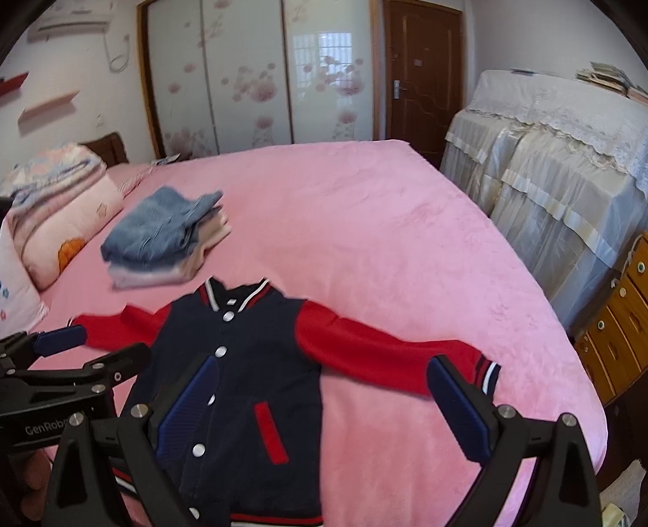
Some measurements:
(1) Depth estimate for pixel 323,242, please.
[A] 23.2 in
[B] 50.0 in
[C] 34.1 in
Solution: A
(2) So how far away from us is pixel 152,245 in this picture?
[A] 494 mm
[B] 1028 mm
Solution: A
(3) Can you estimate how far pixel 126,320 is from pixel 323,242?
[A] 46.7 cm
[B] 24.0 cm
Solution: A
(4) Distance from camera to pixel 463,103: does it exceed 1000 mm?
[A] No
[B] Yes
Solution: B
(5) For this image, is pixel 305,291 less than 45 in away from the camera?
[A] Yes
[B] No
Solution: A
